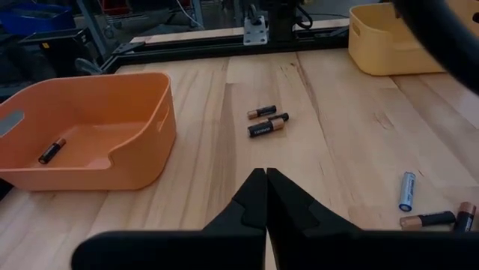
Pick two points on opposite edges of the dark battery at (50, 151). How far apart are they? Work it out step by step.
Physical span ≈ 4.1 cm
Edge pixels: (40, 162), (63, 139)
Span in pixels = √((63 − 40)² + (162 − 139)²) = 33 px
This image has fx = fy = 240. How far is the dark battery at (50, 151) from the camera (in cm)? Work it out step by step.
Depth = focal length × physical span / span in pixels = 240 × 4.1 / 33 = 29.8 cm
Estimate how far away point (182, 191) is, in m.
0.266
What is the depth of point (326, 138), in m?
0.306
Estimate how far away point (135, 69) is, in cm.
51.9
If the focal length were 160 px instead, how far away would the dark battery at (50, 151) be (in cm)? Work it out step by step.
Depth = focal length × physical span / span in pixels = 160 × 4.1 / 33 = 19.9 cm
